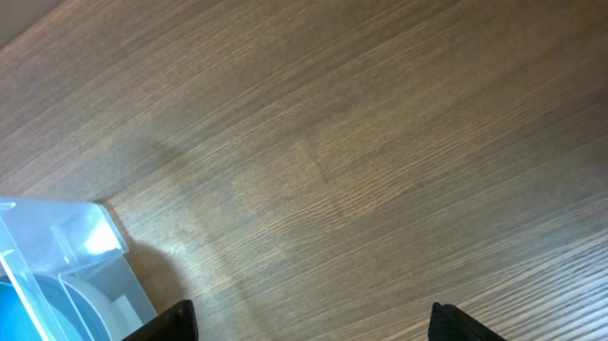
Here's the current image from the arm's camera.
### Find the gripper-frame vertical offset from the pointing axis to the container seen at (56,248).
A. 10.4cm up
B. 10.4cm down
B

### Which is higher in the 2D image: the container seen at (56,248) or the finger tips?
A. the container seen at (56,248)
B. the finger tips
A

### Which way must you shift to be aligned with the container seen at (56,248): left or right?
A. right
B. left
B

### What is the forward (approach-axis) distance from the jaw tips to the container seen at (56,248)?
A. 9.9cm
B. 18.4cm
B

